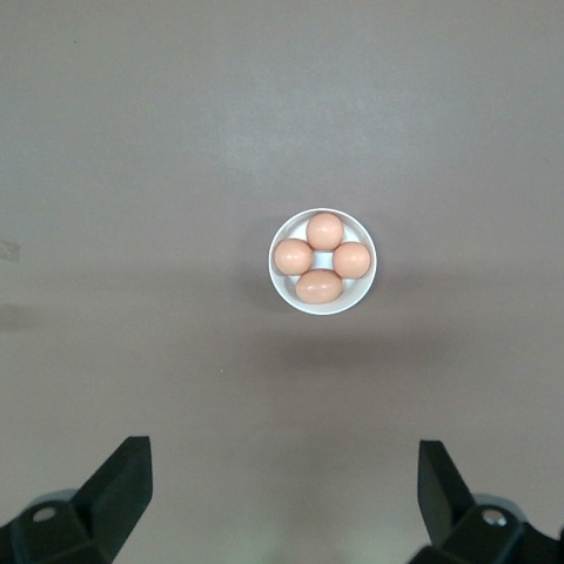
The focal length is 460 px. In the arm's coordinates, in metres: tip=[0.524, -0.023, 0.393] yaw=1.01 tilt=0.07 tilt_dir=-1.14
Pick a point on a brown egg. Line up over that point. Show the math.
Brown egg: at (320, 287)
Spot straight below the gripper: (318, 281)
Error right in the image ≈ 0.001 m
Error up in the image ≈ -0.006 m
Image right, in the arm's axes = (cos(yaw), sin(yaw)) = (cos(1.01), sin(1.01)) = (0.532, 0.847)
Image up, in the arm's axes = (-sin(yaw), cos(yaw)) = (-0.847, 0.532)
Move = error right × image right + error up × image up = 0.001 × (0.532, 0.847) + (-0.006) × (-0.847, 0.532) = (0.006, -0.002) m
New position = tip + move = (0.524, -0.023) + (0.006, -0.002) = (0.530, -0.025) m
Length of the move = √(0.006² + (-0.002)²) = 0.006 m
Lined up to begin with (within 0.02 m)? 0.006 < 0.02, so yes
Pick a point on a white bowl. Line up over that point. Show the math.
White bowl: at (294, 229)
Spot straight below the gripper: (318, 281)
Error right in the image ≈ -0.028 m
Error up in the image ≈ 0.057 m
Image right, in the arm's axes = (cos(yaw), sin(yaw)) = (cos(1.01), sin(1.01)) = (0.532, 0.847)
Image up, in the arm's axes = (-sin(yaw), cos(yaw)) = (-0.847, 0.532)
Move = error right × image right + error up × image up = -0.028 × (0.532, 0.847) + 0.057 × (-0.847, 0.532) = (-0.063, 0.007) m
New position = tip + move = (0.524, -0.023) + (-0.063, 0.007) = (0.461, -0.016) m
Length of the move = √((-0.063)² + 0.007²) = 0.063 m
Lined up to begin with (within 0.02 m)? 0.063 ≥ 0.02, so no
